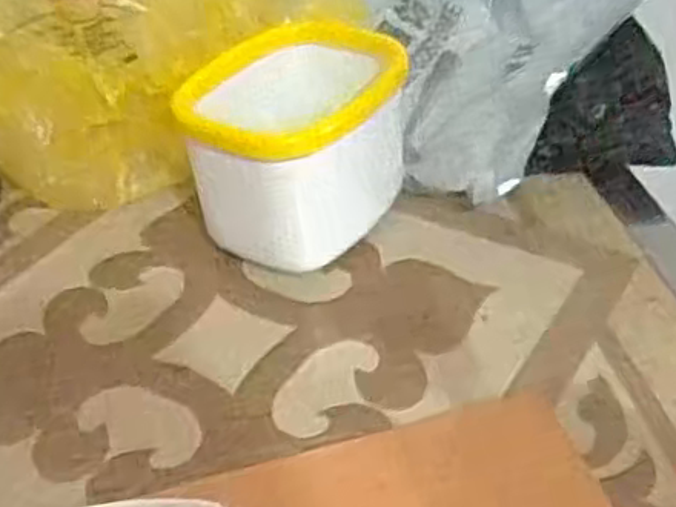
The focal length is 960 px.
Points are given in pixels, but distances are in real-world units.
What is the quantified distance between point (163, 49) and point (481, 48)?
0.892ft

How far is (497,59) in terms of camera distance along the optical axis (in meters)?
0.806

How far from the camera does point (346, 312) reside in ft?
2.133

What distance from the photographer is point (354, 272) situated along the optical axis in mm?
678

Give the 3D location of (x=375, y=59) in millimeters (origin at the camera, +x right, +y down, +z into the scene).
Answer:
(27, -137, 673)

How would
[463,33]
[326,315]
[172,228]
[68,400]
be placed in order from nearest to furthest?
[68,400] → [326,315] → [172,228] → [463,33]

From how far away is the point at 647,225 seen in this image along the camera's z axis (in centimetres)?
68.7

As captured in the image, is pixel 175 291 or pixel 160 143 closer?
pixel 175 291

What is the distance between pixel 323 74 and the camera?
0.672 m

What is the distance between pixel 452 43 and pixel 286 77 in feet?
0.759

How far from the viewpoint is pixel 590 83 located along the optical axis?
2.501ft

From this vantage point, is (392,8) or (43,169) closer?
(43,169)

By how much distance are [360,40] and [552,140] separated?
174 millimetres

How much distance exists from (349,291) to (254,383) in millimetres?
104

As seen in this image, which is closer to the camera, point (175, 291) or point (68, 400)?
point (68, 400)

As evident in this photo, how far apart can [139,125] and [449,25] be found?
11.27 inches

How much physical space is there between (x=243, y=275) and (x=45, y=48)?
0.771ft

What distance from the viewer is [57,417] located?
0.573 metres

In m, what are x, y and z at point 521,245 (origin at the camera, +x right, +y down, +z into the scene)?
(0.133, -0.006, 0.685)

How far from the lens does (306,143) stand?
632mm

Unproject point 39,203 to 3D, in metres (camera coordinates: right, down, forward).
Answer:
(-0.224, -0.038, 0.731)

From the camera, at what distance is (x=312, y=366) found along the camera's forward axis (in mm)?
595

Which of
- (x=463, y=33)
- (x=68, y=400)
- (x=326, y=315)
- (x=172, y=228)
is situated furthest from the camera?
(x=463, y=33)
